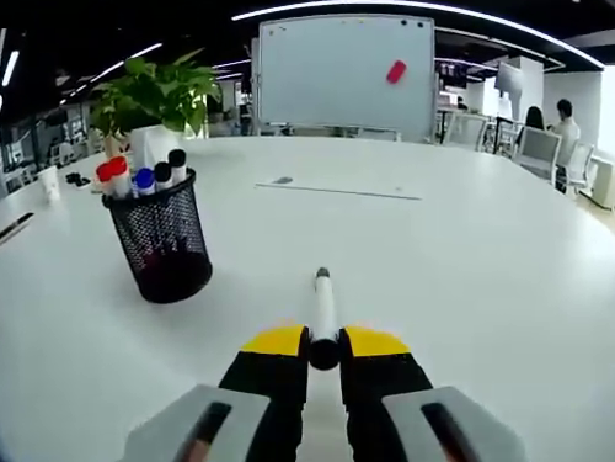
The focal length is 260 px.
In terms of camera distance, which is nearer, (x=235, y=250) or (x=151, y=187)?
(x=151, y=187)

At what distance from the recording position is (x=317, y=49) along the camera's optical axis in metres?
1.047

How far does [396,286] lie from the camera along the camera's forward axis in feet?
0.724

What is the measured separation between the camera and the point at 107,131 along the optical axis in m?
0.550

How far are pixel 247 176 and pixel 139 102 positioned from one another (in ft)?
1.109

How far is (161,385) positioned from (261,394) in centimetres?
11.9

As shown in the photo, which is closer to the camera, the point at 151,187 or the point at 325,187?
the point at 151,187

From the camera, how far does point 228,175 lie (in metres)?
0.551

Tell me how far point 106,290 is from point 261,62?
4.399ft

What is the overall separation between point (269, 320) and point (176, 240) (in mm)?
97

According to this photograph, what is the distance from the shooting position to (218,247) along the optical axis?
0.289 metres

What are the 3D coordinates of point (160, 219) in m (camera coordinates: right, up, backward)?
(-0.111, 0.007, -0.174)

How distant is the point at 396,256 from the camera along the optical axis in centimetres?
26.3

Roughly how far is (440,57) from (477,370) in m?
6.265

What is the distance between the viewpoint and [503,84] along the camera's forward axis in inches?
81.46

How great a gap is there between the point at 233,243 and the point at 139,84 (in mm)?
512

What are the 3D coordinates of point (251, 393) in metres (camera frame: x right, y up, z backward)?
(-0.017, -0.049, -0.066)

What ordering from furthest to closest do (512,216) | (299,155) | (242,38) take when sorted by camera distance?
1. (242,38)
2. (299,155)
3. (512,216)

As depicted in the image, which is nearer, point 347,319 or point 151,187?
point 151,187

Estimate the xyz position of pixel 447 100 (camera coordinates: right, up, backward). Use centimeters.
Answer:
(179.3, 164.5, -266.4)

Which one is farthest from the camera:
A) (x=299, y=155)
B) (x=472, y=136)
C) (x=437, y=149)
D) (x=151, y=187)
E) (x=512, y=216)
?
(x=472, y=136)

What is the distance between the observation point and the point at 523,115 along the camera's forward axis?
3.223 metres

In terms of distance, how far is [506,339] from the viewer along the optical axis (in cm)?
14.6
